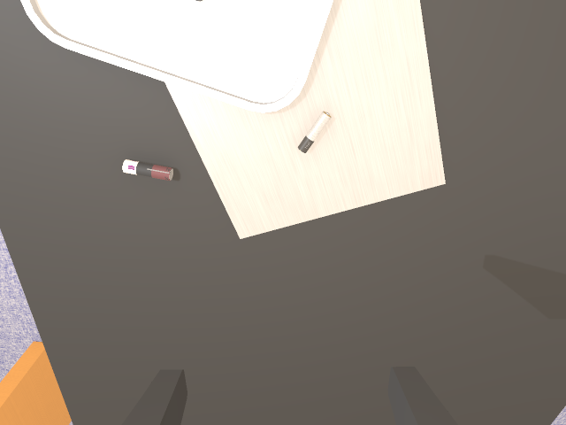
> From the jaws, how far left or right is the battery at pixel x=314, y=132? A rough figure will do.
30mm right.
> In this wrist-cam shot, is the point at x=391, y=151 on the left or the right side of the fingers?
Right.
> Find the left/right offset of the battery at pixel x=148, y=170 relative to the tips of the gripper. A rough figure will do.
144mm left.
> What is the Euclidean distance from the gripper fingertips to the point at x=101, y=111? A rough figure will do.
350mm.
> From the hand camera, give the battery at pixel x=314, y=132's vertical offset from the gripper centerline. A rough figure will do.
29mm up.
